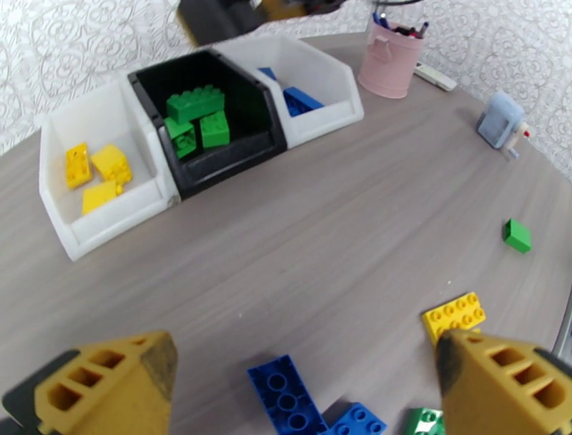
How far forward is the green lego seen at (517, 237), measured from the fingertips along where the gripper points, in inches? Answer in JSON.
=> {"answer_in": 7.0}
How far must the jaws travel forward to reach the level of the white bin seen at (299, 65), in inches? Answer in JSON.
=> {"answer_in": 15.1}
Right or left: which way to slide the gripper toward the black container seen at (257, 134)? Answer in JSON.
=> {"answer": "left"}
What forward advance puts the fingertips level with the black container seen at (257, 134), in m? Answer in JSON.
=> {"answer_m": 0.228}
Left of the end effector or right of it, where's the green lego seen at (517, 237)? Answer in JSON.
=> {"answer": "right"}
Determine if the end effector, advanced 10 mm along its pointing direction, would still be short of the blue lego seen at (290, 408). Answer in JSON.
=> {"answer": true}
